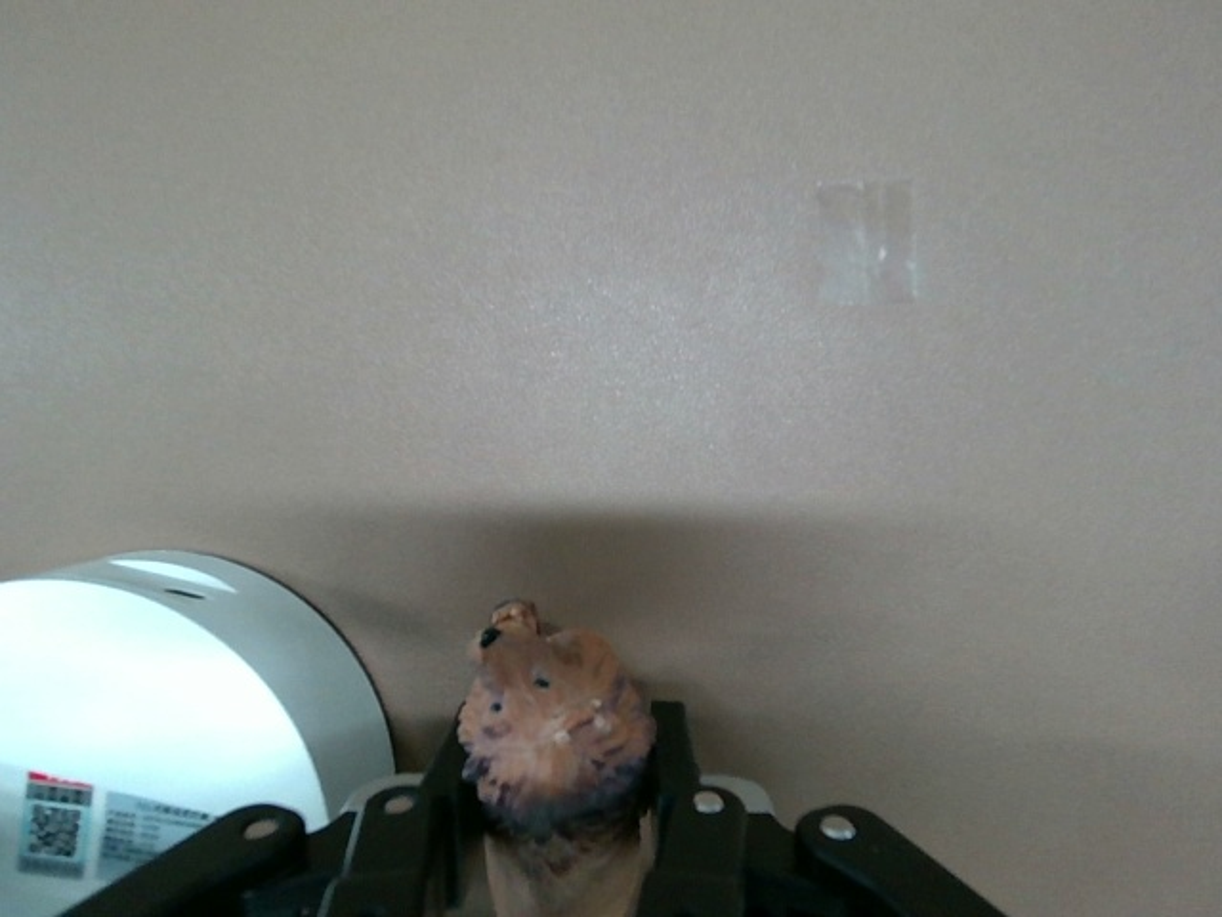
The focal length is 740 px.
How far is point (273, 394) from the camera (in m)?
0.182
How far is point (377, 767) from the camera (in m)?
0.173
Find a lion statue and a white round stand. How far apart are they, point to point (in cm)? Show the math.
Lion statue: pixel (556, 717), depth ≈ 11.9 cm
White round stand: pixel (155, 726), depth ≈ 15.2 cm
Gap in the image plane ≈ 8.7 cm
Depth gap = 15.2 - 11.9 = 3.3 cm
Total distance = sqrt(gap in the image plane^2 + depth gap^2) = sqrt(8.7^2 + 3.3^2) = 9.3 cm
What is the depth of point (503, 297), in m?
0.178
